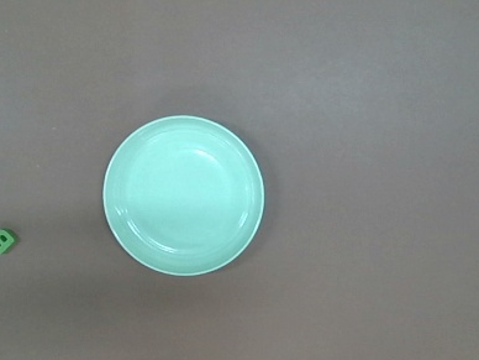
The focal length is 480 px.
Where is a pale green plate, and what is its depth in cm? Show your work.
Location: (182, 182)
Endpoints: (104, 196), (263, 196)
Size in pixels = 263 - 104 = 159 px
Physical size ≈ 19.8 cm
Depth = focal length · physical size / size in pixels = 480 · 19.8 / 159 = 59.8 cm
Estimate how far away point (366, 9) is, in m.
0.581
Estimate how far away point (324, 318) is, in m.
0.641
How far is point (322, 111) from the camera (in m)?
0.599
